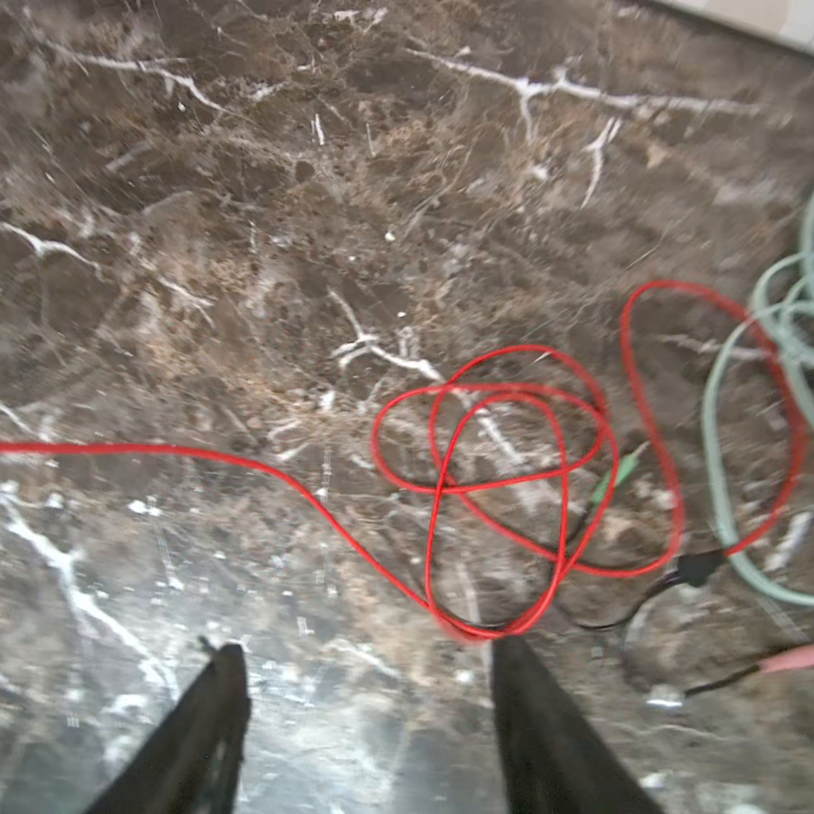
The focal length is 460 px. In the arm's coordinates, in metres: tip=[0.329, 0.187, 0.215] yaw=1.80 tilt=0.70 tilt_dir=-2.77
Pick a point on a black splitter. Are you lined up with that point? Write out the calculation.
Black splitter: at (698, 564)
Going straight down, the gripper lands at: (405, 562)
Gap right in the image ≈ 0.165 m
Gap up in the image ≈ 0.000 m
Image right, in the arm's axes = (cos(yaw), sin(yaw)) = (cos(1.80), sin(1.80)) = (-0.227, 0.974)
Image up, in the arm's axes = (-sin(yaw), cos(yaw)) = (-0.974, -0.227)
Move = gap right × image right + gap up × image up = 0.165 × (-0.227, 0.974) + 0.000 × (-0.974, -0.227) = (-0.037, 0.161) m
Target = tip + move = (0.329, 0.187) + (-0.037, 0.161) = (0.292, 0.348) m
Distance to move = √((-0.037)² + 0.161²) = 0.165 m
Lined up (within 0.02 m)? 0.165 ≥ 0.02, so no
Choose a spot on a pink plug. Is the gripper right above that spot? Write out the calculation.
Pink plug: at (793, 659)
Going straight down, the gripper lands at: (405, 562)
Gap right in the image ≈ 0.217 m
Gap up in the image ≈ -0.048 m
Image right, in the arm's axes = (cos(yaw), sin(yaw)) = (cos(1.80), sin(1.80)) = (-0.227, 0.974)
Image up, in the arm's axes = (-sin(yaw), cos(yaw)) = (-0.974, -0.227)
Move = gap right × image right + gap up × image up = 0.217 × (-0.227, 0.974) + (-0.048) × (-0.974, -0.227) = (-0.003, 0.222) m
Target = tip + move = (0.329, 0.187) + (-0.003, 0.222) = (0.326, 0.409) m
Distance to move = √((-0.003)² + 0.222²) = 0.222 m
Lined up (within 0.02 m)? 0.222 ≥ 0.02, so no
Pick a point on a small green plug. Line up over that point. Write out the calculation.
Small green plug: at (625, 466)
Going straight down, the gripper lands at: (405, 562)
Gap right in the image ≈ 0.138 m
Gap up in the image ≈ 0.054 m
Image right, in the arm's axes = (cos(yaw), sin(yaw)) = (cos(1.80), sin(1.80)) = (-0.227, 0.974)
Image up, in the arm's axes = (-sin(yaw), cos(yaw)) = (-0.974, -0.227)
Move = gap right × image right + gap up × image up = 0.138 × (-0.227, 0.974) + 0.054 × (-0.974, -0.227) = (-0.084, 0.122) m
Target = tip + move = (0.329, 0.187) + (-0.084, 0.122) = (0.245, 0.309) m
Distance to move = √((-0.084)² + 0.122²) = 0.148 m
Lined up already (within 0.02 m)? 0.148 ≥ 0.02, so no
